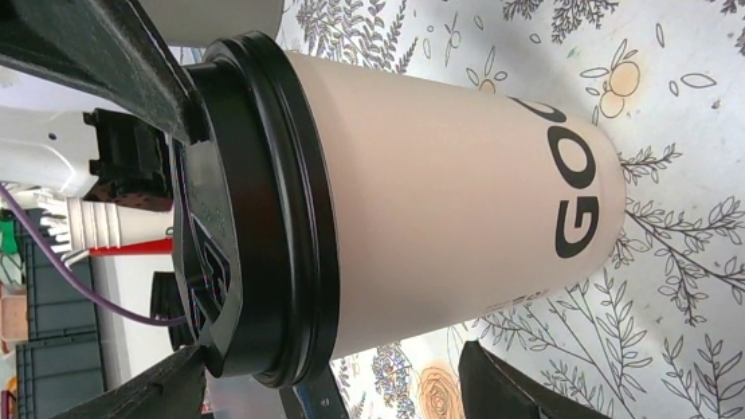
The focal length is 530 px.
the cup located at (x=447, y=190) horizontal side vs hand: right
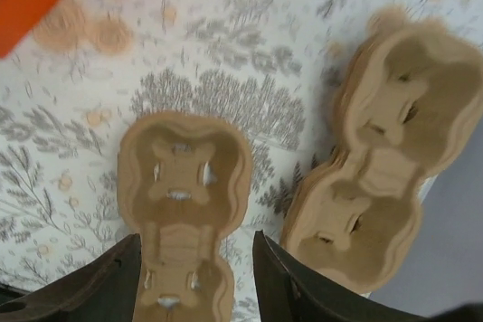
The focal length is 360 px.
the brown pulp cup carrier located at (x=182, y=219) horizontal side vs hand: left
